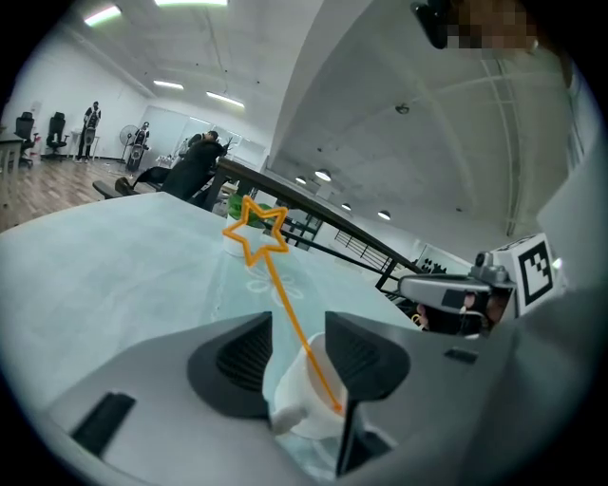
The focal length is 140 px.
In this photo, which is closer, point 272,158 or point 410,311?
point 410,311

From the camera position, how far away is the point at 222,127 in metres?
3.281

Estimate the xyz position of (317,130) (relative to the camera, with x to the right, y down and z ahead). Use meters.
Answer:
(0.416, -3.103, 3.312)

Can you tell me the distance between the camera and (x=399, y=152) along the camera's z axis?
2.682 meters

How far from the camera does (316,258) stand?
0.731 meters

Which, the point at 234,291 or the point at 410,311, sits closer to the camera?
the point at 234,291

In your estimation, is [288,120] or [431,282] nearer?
[431,282]

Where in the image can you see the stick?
(275,276)

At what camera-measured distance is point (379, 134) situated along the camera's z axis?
2492 millimetres

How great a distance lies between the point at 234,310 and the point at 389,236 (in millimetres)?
6747

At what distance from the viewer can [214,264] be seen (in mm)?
285

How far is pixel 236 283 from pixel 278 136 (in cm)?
322.3

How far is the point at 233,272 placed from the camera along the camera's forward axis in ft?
0.972

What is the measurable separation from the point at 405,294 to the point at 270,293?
251 mm

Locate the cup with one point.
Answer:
(294, 390)

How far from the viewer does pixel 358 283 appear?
0.670 metres

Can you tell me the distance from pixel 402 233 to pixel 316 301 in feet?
21.460

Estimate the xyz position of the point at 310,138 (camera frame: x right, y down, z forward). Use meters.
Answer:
(0.231, -3.230, 3.795)

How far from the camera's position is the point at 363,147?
3.210m
